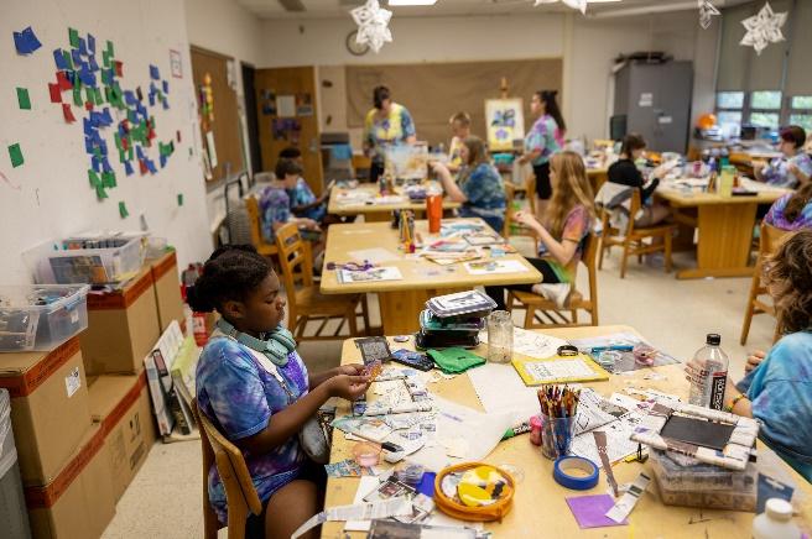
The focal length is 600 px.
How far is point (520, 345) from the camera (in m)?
2.130
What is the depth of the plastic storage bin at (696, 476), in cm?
127.6
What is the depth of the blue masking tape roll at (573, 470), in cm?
140.2
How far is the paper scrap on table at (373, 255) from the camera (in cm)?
340.8
